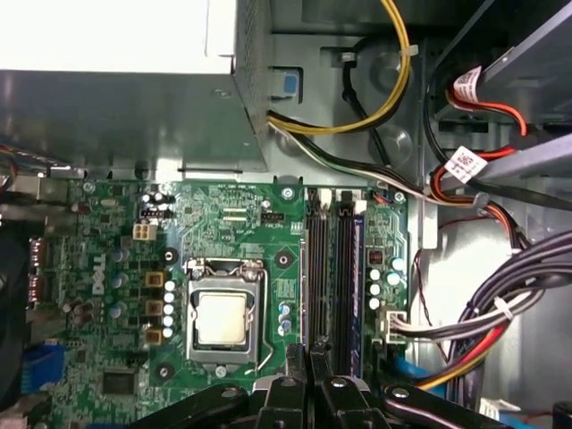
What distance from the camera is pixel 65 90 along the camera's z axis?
0.11 meters

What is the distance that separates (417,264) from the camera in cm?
23.6

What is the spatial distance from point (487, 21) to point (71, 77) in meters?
0.19

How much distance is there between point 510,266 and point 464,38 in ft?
0.42

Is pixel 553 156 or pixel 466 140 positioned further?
pixel 466 140

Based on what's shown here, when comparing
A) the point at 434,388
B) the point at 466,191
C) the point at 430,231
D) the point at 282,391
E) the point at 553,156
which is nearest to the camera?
the point at 282,391

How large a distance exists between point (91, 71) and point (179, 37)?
25 millimetres

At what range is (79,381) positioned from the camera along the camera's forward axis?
0.753 feet

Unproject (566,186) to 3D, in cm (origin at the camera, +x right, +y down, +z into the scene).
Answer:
(15.1, -1.8, 18.8)

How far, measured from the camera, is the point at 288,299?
0.755 ft

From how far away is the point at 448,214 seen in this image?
0.24 metres

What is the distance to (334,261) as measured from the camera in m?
0.22

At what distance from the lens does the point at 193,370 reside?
9.01 inches

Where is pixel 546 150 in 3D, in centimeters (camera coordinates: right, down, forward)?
(9.2, -2.4, 12.3)

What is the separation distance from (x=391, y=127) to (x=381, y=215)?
64 millimetres

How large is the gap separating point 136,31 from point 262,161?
121mm

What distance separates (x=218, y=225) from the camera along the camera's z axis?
233mm

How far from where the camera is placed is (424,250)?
9.54 inches

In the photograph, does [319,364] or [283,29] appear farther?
[283,29]

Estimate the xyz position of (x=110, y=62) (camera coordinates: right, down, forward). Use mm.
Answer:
(-46, -42, 93)

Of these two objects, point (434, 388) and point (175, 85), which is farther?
point (434, 388)

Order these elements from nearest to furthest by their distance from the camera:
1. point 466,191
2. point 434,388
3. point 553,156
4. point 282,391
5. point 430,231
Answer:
point 282,391 < point 553,156 < point 434,388 < point 466,191 < point 430,231

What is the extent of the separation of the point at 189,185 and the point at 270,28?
112 millimetres
